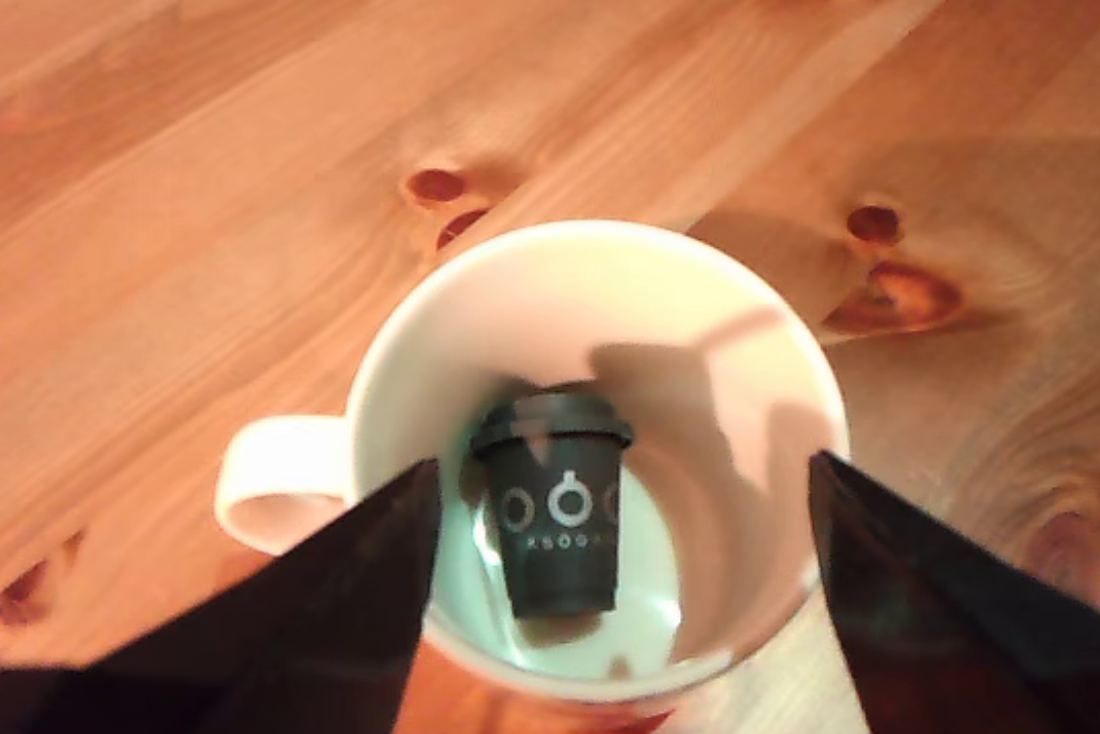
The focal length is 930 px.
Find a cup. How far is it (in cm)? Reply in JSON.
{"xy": [630, 311], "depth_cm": 18.1}
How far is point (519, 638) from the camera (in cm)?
20.4
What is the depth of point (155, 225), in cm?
26.8
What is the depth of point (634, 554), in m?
0.213
